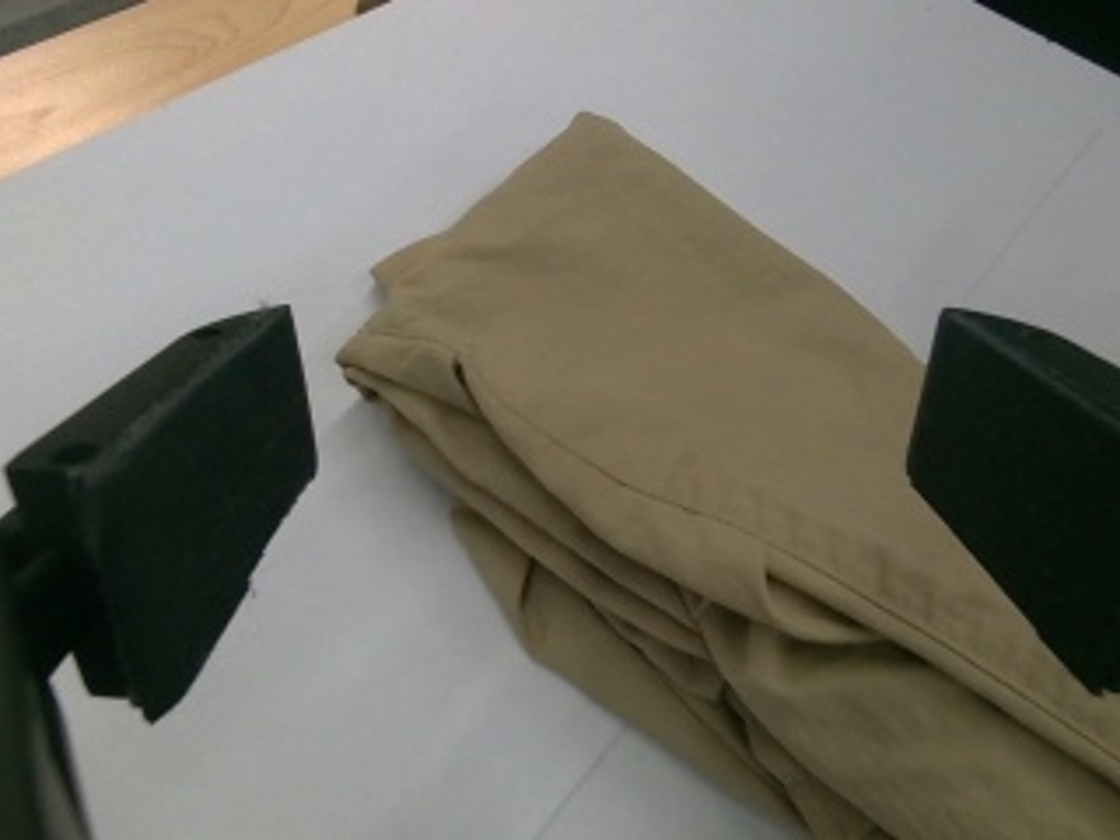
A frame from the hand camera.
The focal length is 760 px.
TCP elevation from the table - 0.131 m
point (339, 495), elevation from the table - 0.000 m
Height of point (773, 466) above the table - 0.046 m
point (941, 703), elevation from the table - 0.057 m
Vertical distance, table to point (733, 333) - 0.035 m
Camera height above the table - 0.219 m
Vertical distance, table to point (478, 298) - 0.039 m
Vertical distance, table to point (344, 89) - 0.000 m
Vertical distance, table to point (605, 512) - 0.050 m
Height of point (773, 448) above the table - 0.044 m
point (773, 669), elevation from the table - 0.049 m
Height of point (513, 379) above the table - 0.045 m
